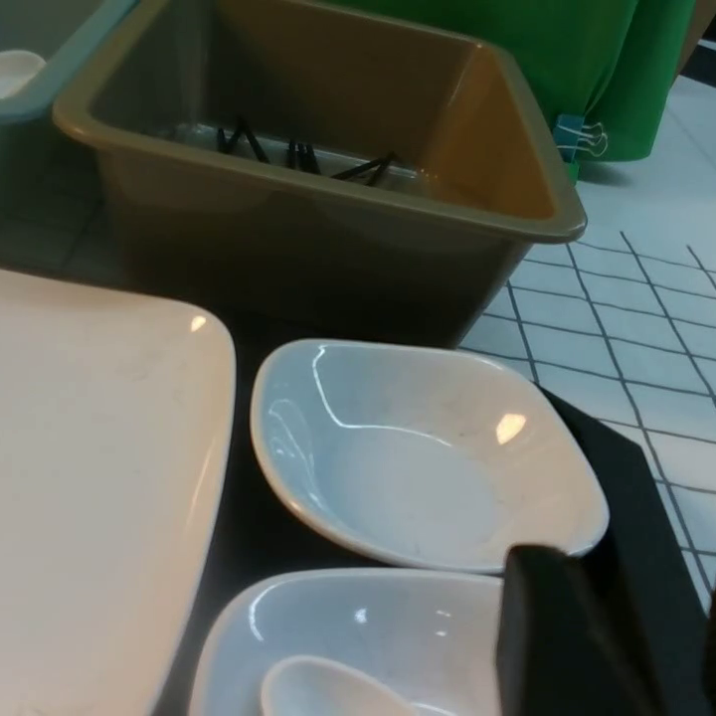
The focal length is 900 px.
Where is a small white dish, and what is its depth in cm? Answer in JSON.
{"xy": [424, 463], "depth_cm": 37.5}
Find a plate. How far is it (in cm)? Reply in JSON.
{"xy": [13, 615], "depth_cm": 27.2}
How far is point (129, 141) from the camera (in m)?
0.361
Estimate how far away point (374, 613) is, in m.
0.284
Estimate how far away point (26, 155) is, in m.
0.423
